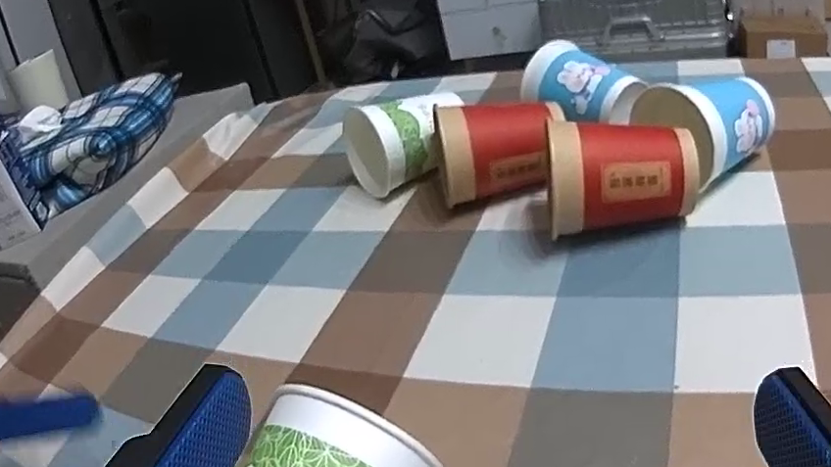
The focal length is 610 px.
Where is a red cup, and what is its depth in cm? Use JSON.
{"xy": [490, 146], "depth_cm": 37.2}
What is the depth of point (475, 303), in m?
0.317
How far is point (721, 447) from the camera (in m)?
0.209
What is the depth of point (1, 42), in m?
2.195
